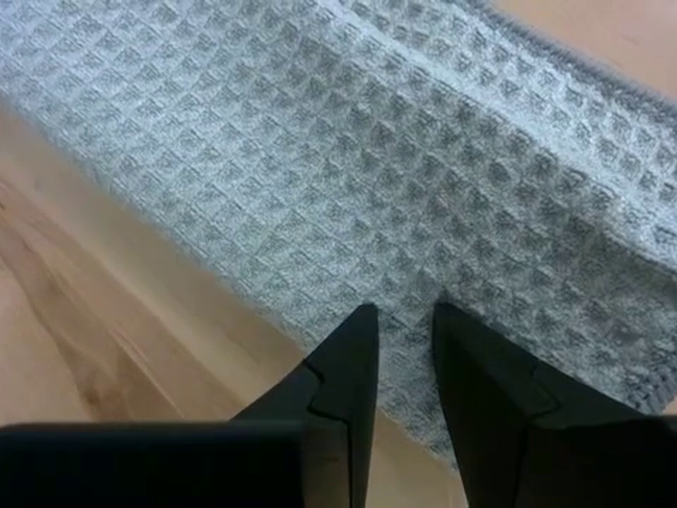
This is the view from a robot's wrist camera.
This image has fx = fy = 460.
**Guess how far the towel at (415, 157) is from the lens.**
109 millimeters

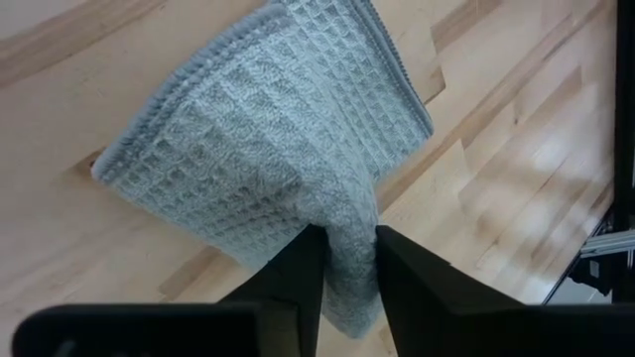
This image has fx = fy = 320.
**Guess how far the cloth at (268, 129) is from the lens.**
109 millimeters

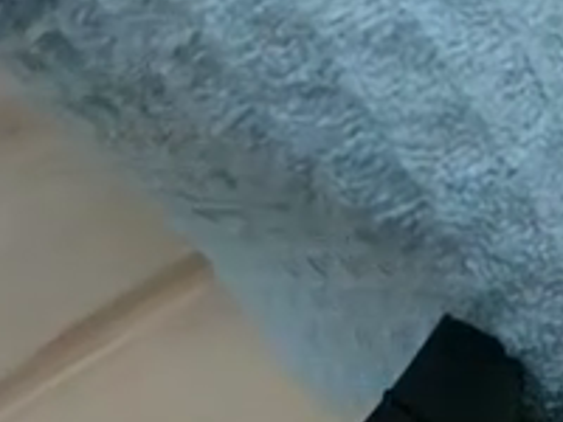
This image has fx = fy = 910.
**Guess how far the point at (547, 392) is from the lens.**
85 millimeters

